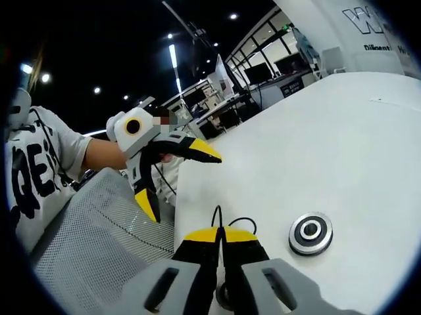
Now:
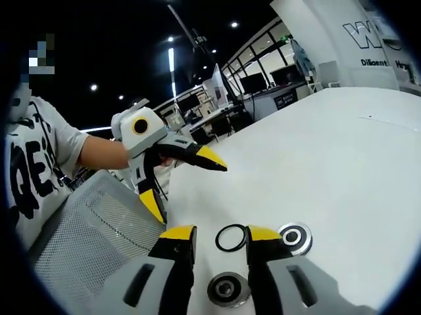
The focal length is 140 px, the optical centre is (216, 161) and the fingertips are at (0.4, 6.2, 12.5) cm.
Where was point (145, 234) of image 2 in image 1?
[156, 232]
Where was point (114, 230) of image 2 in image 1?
[122, 228]
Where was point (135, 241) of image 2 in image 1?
[145, 239]
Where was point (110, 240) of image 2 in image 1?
[117, 239]
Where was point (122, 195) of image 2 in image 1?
[129, 193]
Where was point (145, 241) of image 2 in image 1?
[156, 239]
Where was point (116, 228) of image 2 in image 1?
[124, 227]
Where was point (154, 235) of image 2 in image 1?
[165, 233]
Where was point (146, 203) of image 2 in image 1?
[140, 203]
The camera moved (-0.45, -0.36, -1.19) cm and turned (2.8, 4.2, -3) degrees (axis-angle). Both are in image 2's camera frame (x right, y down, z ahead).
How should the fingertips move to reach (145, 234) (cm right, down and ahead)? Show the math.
In image 1: (156, 232)
Lens distortion: too large to triangulate
Depth ≈ 21.4 cm
Right of the camera ≈ -13.6 cm
Down from the camera ≈ 13.9 cm
From the fingertips = (right, down, depth) - fingertips = (-13.6, 13.9, 21.4) - (0.4, 6.2, 12.5) = (-14.0, 7.7, 8.9) cm
Between the fingers? no
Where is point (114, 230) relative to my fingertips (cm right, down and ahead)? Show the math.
In image 1: (122, 228)
Lens distortion: too large to triangulate
Depth ≈ 16.7 cm
Right of the camera ≈ -17.3 cm
Down from the camera ≈ 11.6 cm
From the fingertips = (right, down, depth) - fingertips = (-17.3, 11.6, 16.7) - (0.4, 6.2, 12.5) = (-17.7, 5.4, 4.2) cm
Between the fingers? no
